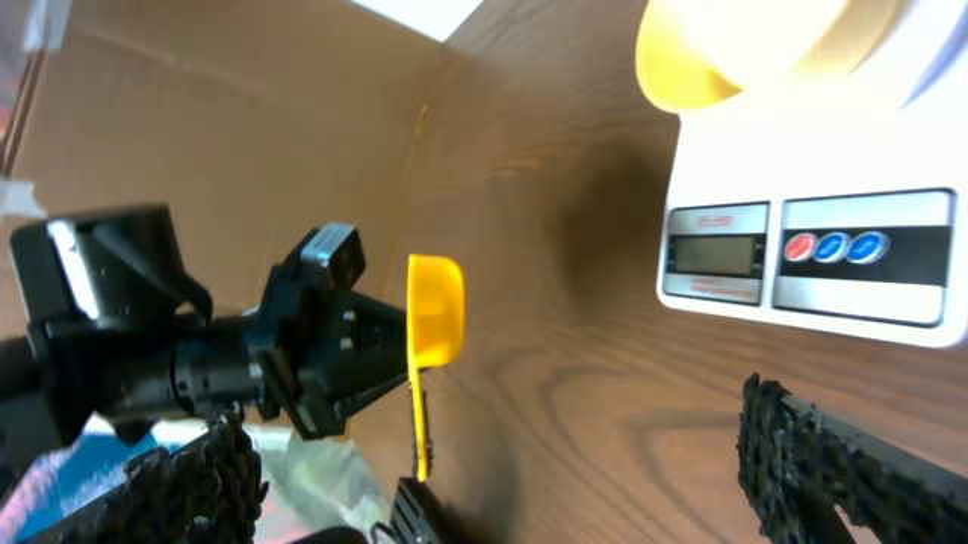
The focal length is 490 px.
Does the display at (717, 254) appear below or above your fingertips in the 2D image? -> above
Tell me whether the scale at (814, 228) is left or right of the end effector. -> right
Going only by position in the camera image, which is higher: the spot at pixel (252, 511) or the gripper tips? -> the gripper tips
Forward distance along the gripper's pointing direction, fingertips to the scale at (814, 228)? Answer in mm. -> 148 mm
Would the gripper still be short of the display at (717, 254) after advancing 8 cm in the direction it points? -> yes
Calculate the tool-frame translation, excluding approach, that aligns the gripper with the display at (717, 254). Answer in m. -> 0.134 m right; 0.036 m down
